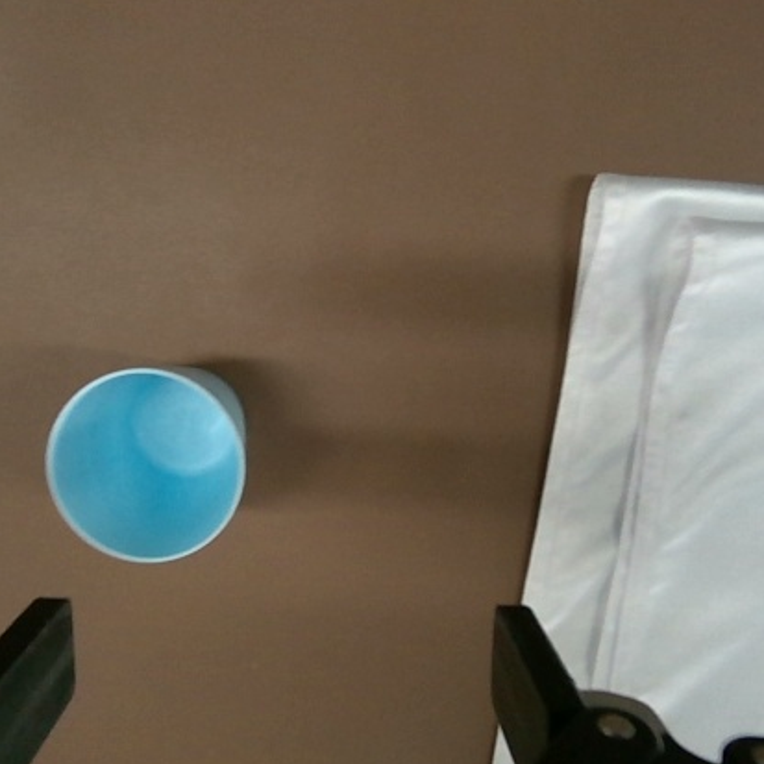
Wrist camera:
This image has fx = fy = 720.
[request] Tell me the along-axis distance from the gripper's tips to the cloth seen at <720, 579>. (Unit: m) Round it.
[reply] 0.20 m
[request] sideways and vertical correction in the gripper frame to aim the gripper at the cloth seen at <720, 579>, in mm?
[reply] right: 210 mm, down: 64 mm
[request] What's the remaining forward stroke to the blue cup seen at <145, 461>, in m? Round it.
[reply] 0.19 m
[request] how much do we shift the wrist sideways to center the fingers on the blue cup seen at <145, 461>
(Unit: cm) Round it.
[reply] left: 8 cm
